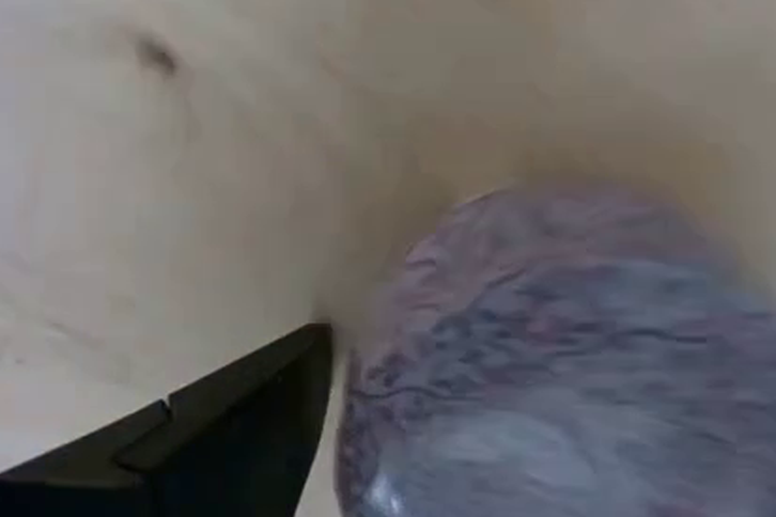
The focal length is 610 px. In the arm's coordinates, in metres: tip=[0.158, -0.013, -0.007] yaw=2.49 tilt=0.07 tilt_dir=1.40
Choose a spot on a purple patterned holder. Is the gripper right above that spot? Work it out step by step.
Purple patterned holder: at (589, 397)
Spot straight below the gripper: (531, 348)
Error right in the image ≈ 0.003 m
Error up in the image ≈ 0.014 m, ignoring height (the point only appears below the landing spot because of the viewpoint)
Image right, in the arm's axes = (cos(yaw), sin(yaw)) = (cos(2.49), sin(2.49)) = (-0.795, 0.606)
Image up, in the arm's axes = (-sin(yaw), cos(yaw)) = (-0.606, -0.795)
Move = error right × image right + error up × image up = 0.003 × (-0.795, 0.606) + 0.014 × (-0.606, -0.795) = (-0.011, -0.009) m
New position = tip + move = (0.158, -0.013) + (-0.011, -0.009) = (0.147, -0.022) m
Length of the move = √((-0.011)² + (-0.009)²) = 0.014 m
Lined up (within 0.02 m)? 0.014 < 0.02, so yes
